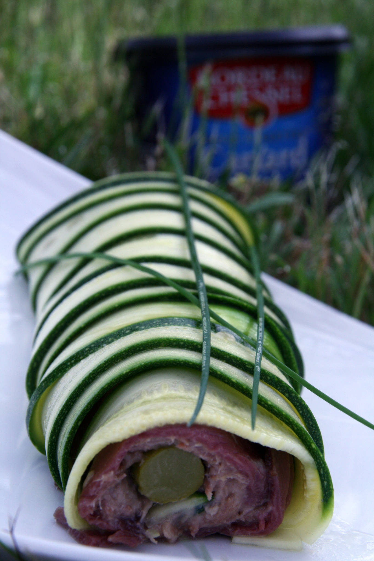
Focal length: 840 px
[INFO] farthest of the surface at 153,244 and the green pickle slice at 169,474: The surface at 153,244.
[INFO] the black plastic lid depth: 40.8 cm.
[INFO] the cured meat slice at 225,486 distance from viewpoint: 19.2 cm.
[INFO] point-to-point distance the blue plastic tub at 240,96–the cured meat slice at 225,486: 26.7 cm.
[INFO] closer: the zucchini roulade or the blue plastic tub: The zucchini roulade.
